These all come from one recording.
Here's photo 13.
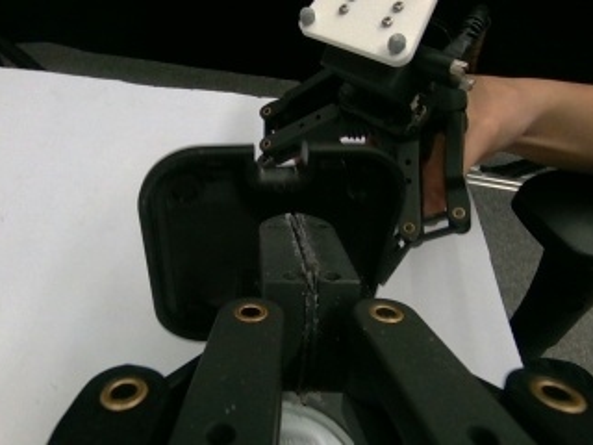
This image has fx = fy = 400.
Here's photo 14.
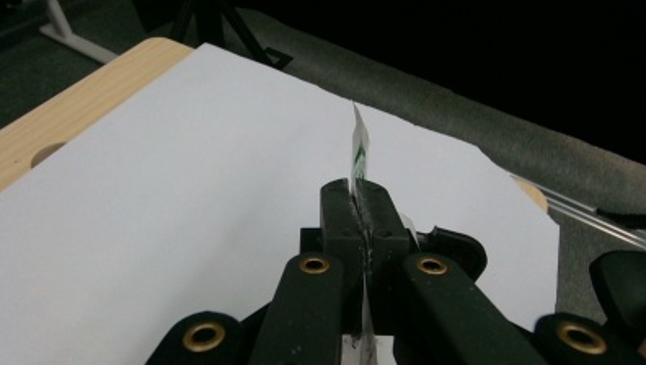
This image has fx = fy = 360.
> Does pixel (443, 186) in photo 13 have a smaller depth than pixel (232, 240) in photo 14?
yes
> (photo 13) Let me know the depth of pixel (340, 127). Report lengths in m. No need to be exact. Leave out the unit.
0.24
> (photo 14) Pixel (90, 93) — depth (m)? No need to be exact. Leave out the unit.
0.45
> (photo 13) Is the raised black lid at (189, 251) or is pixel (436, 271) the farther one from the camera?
pixel (436, 271)
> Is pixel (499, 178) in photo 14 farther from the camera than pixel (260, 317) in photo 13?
yes
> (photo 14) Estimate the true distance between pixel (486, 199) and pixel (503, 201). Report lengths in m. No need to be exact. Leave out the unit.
0.02
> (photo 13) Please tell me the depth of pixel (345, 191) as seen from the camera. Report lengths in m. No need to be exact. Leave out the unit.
0.11
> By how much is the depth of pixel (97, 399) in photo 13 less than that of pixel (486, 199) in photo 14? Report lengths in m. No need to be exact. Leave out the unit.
0.33
